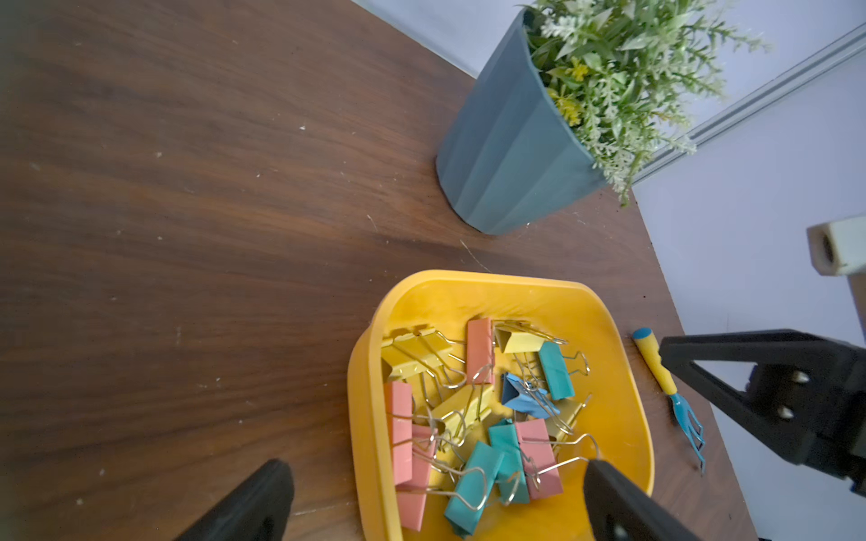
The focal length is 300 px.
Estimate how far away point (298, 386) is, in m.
0.17
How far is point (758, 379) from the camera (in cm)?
20.1
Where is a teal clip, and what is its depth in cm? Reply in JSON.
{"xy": [473, 485], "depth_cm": 19.9}
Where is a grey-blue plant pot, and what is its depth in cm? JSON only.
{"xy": [515, 170], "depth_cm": 22.9}
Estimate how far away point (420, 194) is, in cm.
27.8
